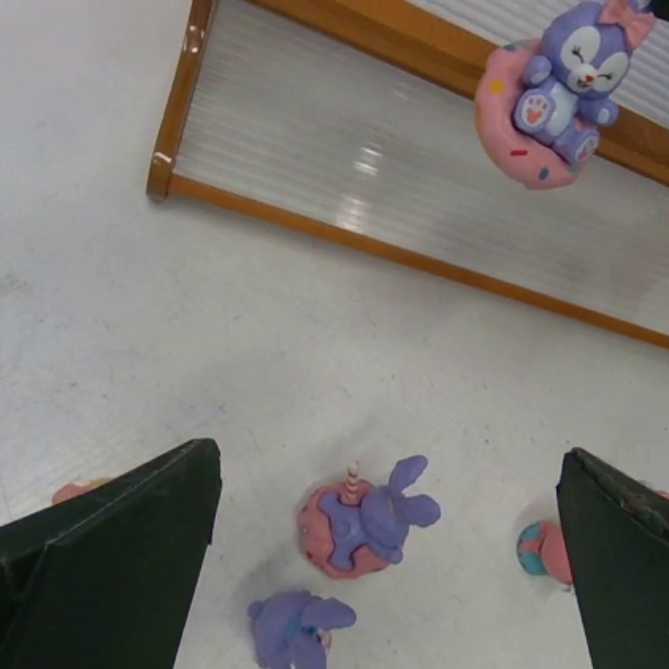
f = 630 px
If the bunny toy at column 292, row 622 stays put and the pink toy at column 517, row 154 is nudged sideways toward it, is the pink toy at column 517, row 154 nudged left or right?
left

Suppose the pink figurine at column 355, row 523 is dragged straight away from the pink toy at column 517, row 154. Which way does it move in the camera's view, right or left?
left

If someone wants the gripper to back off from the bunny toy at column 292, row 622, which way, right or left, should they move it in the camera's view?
right

